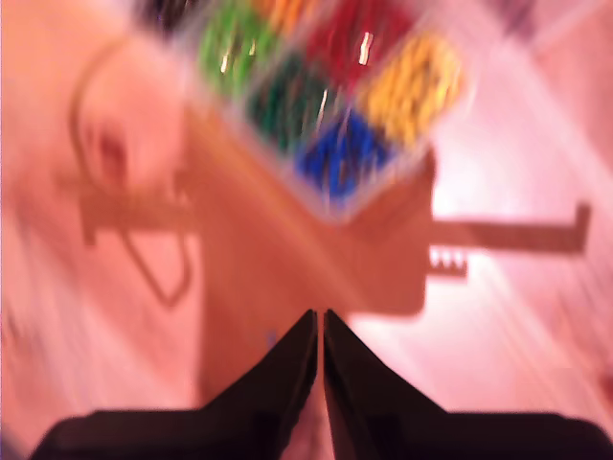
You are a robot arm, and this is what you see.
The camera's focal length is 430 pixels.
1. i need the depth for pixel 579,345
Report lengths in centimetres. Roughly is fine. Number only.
16
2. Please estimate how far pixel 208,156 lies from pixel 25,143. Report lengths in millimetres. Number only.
71
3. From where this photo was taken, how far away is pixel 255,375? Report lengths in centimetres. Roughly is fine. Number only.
9
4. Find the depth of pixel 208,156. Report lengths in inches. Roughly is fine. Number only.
6
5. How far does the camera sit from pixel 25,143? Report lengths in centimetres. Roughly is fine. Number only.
16
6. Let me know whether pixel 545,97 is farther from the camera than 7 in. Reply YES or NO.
NO
